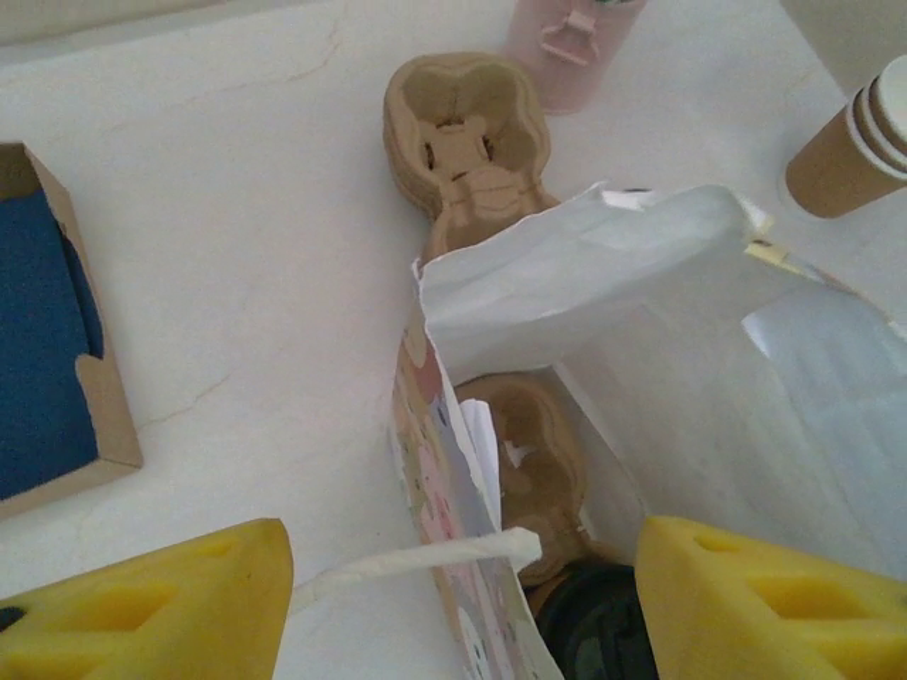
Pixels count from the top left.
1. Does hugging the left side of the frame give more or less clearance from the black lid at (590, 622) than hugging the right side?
More
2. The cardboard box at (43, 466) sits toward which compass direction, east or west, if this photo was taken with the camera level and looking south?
East
